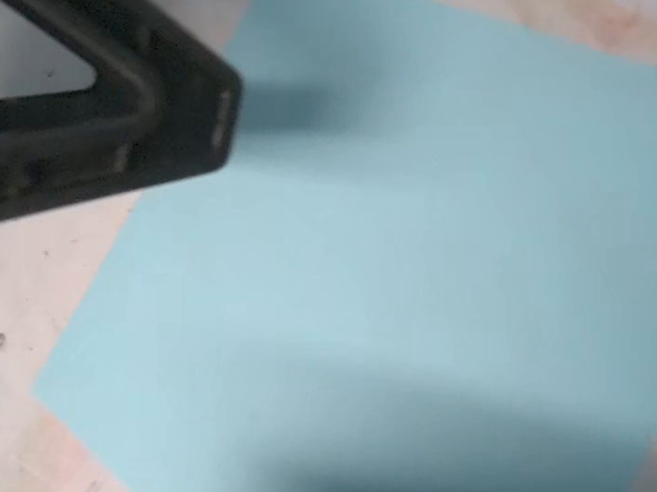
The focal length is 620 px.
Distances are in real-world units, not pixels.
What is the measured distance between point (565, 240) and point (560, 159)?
15mm

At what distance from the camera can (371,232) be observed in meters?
0.13

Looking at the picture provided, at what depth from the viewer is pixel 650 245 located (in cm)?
10.8

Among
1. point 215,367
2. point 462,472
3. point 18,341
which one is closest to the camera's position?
point 462,472

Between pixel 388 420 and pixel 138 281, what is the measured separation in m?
0.07

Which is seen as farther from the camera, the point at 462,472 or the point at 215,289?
the point at 215,289

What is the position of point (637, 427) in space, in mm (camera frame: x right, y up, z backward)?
(49, -27, -101)

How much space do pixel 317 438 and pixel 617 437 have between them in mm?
52

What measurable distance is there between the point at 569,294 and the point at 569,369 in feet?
0.04

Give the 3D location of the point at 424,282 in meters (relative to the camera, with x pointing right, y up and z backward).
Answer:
(0.018, -0.007, -0.120)

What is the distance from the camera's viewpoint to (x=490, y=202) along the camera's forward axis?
0.394 ft

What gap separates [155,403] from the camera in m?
0.14

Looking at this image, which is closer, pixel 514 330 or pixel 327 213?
pixel 514 330

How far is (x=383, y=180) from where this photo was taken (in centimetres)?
13.0

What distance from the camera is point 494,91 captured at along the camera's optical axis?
0.414 ft

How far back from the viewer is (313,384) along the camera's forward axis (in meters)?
0.12

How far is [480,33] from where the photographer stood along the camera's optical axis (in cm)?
13.1

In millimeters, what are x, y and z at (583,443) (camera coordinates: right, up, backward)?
(42, -30, -103)

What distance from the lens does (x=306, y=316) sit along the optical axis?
0.13 meters

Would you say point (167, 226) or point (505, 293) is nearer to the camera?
point (505, 293)

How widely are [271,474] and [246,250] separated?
44 mm

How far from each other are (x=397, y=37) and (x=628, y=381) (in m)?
0.08

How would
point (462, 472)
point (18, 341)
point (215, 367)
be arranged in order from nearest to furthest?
1. point (462, 472)
2. point (215, 367)
3. point (18, 341)
